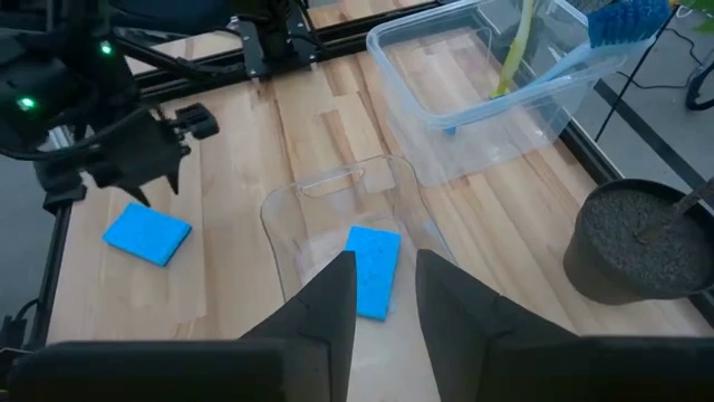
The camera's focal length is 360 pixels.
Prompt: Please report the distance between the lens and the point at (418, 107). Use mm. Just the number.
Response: 376

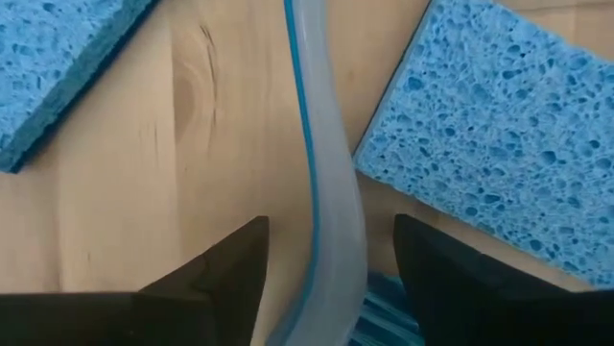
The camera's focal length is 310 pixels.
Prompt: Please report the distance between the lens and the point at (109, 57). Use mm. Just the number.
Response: 105

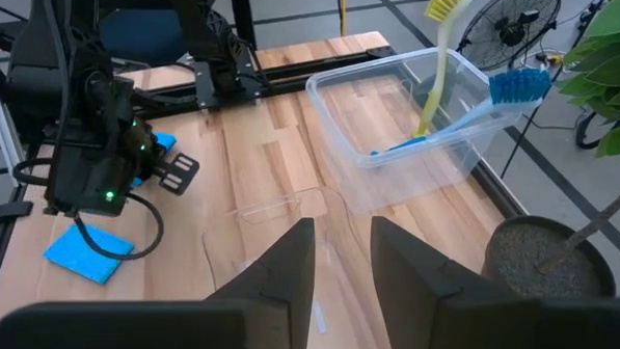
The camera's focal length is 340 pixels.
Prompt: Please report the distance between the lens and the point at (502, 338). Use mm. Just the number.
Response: 44

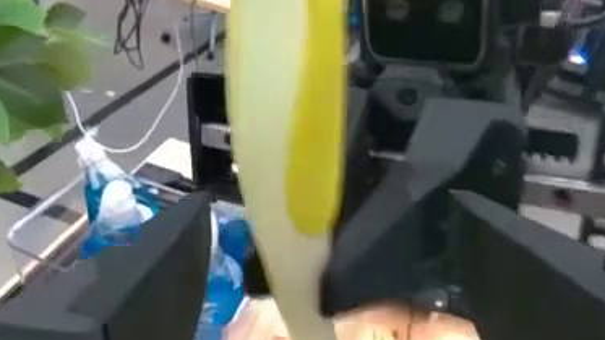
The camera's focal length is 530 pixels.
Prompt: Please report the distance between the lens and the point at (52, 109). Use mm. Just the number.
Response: 215

